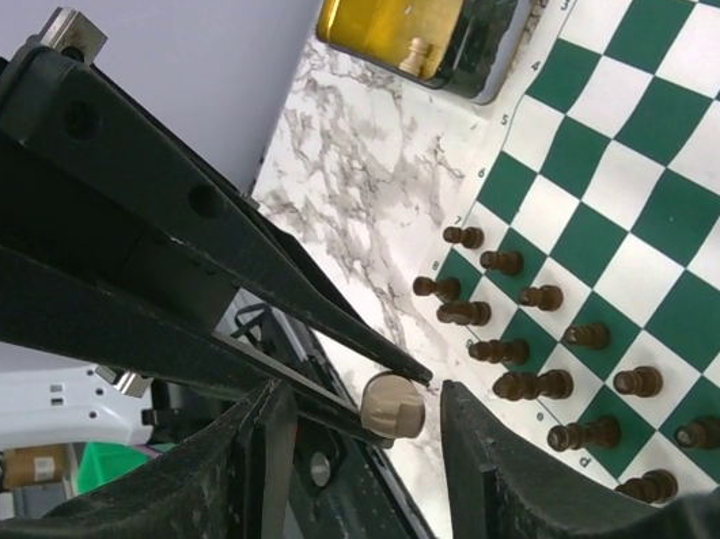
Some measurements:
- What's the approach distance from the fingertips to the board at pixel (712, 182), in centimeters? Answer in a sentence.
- For the fingertips to be even with the board at pixel (712, 182), the arm must advance 14.8 centimeters.
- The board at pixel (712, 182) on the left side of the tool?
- nope
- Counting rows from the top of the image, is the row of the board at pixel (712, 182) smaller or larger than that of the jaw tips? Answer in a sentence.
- The row number is smaller for the board at pixel (712, 182).
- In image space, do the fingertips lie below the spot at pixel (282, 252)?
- Yep.
